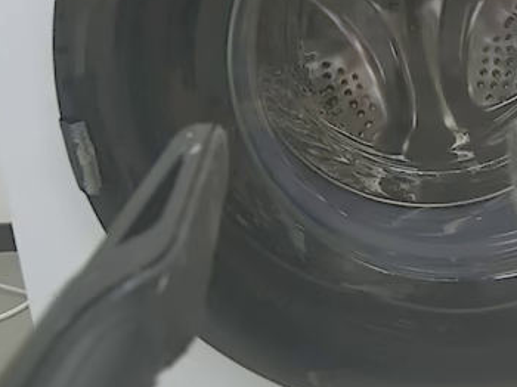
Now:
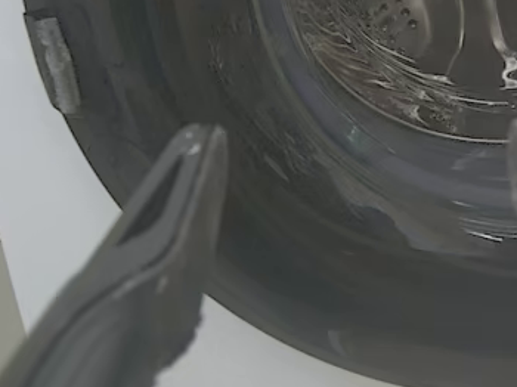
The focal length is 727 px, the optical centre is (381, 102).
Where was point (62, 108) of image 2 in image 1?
[87, 190]
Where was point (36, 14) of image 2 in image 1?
[69, 118]
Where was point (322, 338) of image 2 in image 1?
[295, 371]
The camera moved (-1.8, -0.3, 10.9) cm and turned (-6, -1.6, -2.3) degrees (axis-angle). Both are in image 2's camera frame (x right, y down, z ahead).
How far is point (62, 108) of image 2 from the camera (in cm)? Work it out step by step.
In image 1: (87, 190)
Lens distortion: small
With the camera's turn undone = (87, 190) rotated by (6, 1.6, 2.3) degrees = (110, 102)
Shift in x = 110 - 62 = 48 px
Pixels from centre = 110 - 381 = -271 px
Depth = (focal length * move right - pixels from centre * move ahead) / shift = (727 * (-1.8) - (-271) * 10.9) / 48 = (-1308.6 - (-2953.9)) / 48 = 1645.3 / 48 = 34.3 cm
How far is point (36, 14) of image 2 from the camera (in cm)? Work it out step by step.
In image 1: (69, 118)
Lens distortion: small
With the camera's turn undone = (69, 118) rotated by (6, 1.6, 2.3) degrees = (93, 30)
Shift in x = 93 - 36 = 57 px
Pixels from centre = 93 - 381 = -288 px
Depth = (focal length * move right - pixels from centre * move ahead) / shift = (727 * (-1.8) - (-288) * 10.9) / 57 = (-1308.6 - (-3139.2)) / 57 = 1830.6 / 57 = 32.1 cm
